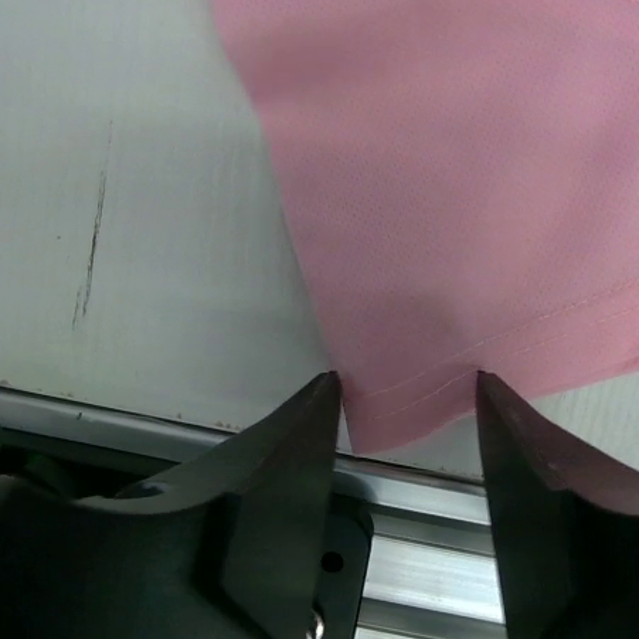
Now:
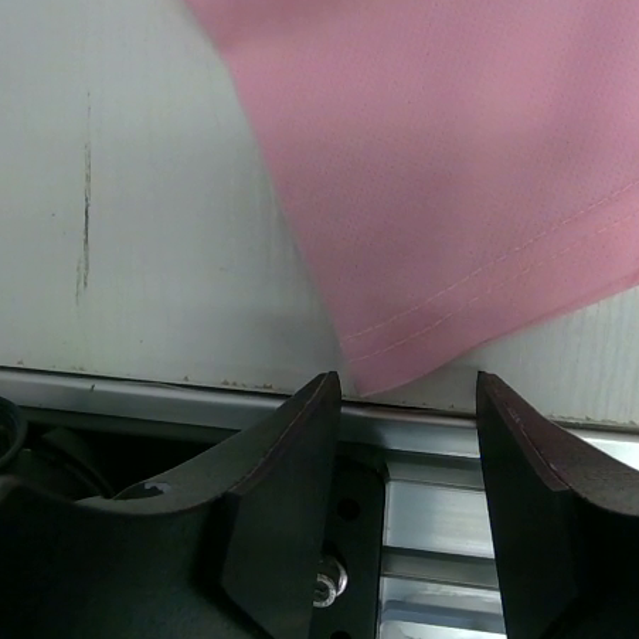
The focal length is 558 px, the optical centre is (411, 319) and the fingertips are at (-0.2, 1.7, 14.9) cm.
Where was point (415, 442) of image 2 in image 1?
[402, 499]
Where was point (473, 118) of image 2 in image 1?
[494, 197]
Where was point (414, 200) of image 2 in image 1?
[430, 267]
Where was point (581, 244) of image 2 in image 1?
[582, 330]
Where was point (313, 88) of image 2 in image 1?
[343, 148]
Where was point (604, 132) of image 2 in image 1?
[614, 228]
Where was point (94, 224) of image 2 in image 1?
[100, 252]
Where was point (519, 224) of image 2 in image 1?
[525, 304]
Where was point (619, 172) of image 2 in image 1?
[624, 267]
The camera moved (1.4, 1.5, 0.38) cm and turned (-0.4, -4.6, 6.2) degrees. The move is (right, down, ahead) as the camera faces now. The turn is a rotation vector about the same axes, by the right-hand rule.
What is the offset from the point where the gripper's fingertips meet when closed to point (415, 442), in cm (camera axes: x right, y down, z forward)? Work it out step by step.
Match in image 1: (402, 499)
Lens distortion: small
Corrected for the turn = (402, 499) rotated by (0.4, 4.6, -6.2) degrees = (466, 493)
Shift in x = 466 - 415 = 51 px
Pixels from centre = 466 - 411 = 55 px
Depth = (focal length * move right - pixels from centre * move ahead) / shift = (558 * 1.4 - 55 * 0.38) / 51 = (781.2 - 20.9) / 51 = 760.3 / 51 = 14.9 cm
Right of the camera = (x - centre x) * depth / focal length = (415 - 411) * 14.9 / 558 = 0.1 cm
Down from the camera = (y - centre y) * depth / focal length = (442 - 319) * 14.9 / 558 = 3.3 cm
Offset = (right, down, depth) - fingertips = (0.1, 3.3, 14.9) - (-0.2, 1.7, 14.9) = (0.3, 1.6, 0.0) cm
Between the fingers? yes
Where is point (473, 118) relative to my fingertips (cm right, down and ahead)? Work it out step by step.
Match in image 1: (494, 197)
Lens distortion: small
Corrected for the turn = (494, 197) rotated by (0.4, 4.6, -6.2) degrees = (526, 180)
Shift in y = 180 - 118 = 62 px
Pixels from centre = 180 - 319 = -139 px
Depth = (focal length * move down - pixels from centre * move ahead) / shift = (558 * 1.5 - (-139) * 0.38) / 62 = (837 - (-52.82)) / 62 = 889.82 / 62 = 14.4 cm
Right of the camera = (x - centre x) * depth / focal length = (473 - 411) * 14.4 / 558 = 1.6 cm
Down from the camera = (y - centre y) * depth / focal length = (118 - 319) * 14.4 / 558 = -5.2 cm
Offset = (right, down, depth) - fingertips = (1.6, -5.2, 14.4) - (-0.2, 1.7, 14.9) = (1.8, -6.9, -0.5) cm
Between the fingers? no
